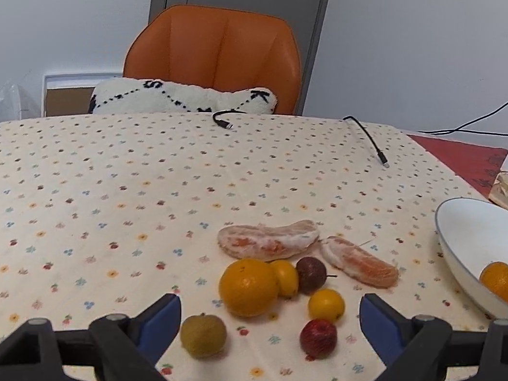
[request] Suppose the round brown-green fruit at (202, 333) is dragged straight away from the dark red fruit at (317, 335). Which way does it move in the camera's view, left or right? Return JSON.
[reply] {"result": "left"}
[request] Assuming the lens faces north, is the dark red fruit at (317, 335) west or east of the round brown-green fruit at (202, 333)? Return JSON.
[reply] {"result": "east"}
